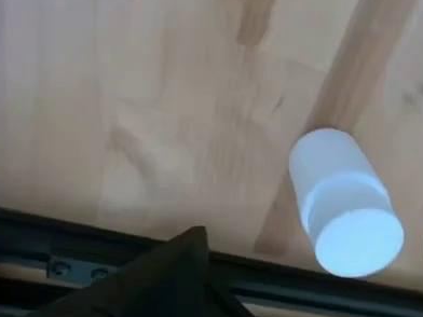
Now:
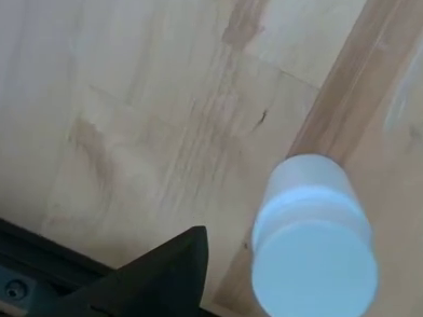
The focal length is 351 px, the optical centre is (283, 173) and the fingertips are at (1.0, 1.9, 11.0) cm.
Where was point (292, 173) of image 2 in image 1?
[317, 154]
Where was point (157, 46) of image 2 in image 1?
[176, 54]
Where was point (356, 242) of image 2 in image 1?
[384, 216]
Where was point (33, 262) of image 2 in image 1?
[106, 252]
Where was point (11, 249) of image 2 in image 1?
[84, 246]
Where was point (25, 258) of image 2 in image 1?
[98, 250]
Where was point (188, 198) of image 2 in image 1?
[222, 179]
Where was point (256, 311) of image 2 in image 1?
[289, 251]
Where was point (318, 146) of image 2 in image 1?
[329, 120]
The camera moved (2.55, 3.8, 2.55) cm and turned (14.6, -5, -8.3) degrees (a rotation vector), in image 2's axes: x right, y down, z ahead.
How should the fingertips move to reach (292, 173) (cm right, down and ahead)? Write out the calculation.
Same point in image 1: (317, 154)
Lens distortion: small
Corrected for the turn = (317, 154) rotated by (-14.6, 5, 8.3) degrees = (345, 252)
Parallax in y = 252 - 173 = 79 px
Pixels from centre = 252 - 173 = 79 px
Depth = (focal length · move down - pixels from centre · move ahead) / parallax = (351 · 3.8 - 79 · 2.55) / 79 = (1333.8 - 201.45) / 79 = 1132.35 / 79 = 14.3 cm
Right of the camera = (x - centre x) · depth / focal length = (292 - 283) · 14.3 / 351 = 0.4 cm
Down from the camera = (y - centre y) · depth / focal length = (173 - 173) · 14.3 / 351 = 0.0 cm
Offset = (right, down, depth) - fingertips = (0.4, 0.0, 14.3) - (1.0, 1.9, 11.0) = (-0.6, -1.9, 3.3) cm
If I closed now, would that point be between the fingertips? no
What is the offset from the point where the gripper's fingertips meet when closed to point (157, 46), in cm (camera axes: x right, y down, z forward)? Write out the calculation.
Same point in image 1: (176, 54)
Lens distortion: small
Corrected for the turn = (176, 54) rotated by (-14.6, 5, 8.3) degrees = (224, 138)
Parallax in y = 138 - 46 = 92 px
Pixels from centre = 138 - 173 = -35 px
Depth = (focal length · move down - pixels from centre · move ahead) / parallax = (351 · 3.8 - (-35) · 2.55) / 92 = (1333.8 - (-89.25)) / 92 = 1423.05 / 92 = 15.5 cm
Right of the camera = (x - centre x) · depth / focal length = (157 - 283) · 15.5 / 351 = -5.6 cm
Down from the camera = (y - centre y) · depth / focal length = (46 - 173) · 15.5 / 351 = -5.6 cm
Offset = (right, down, depth) - fingertips = (-5.6, -5.6, 15.5) - (1.0, 1.9, 11.0) = (-6.6, -7.5, 4.5) cm
If I closed now, would that point be between the fingertips? no
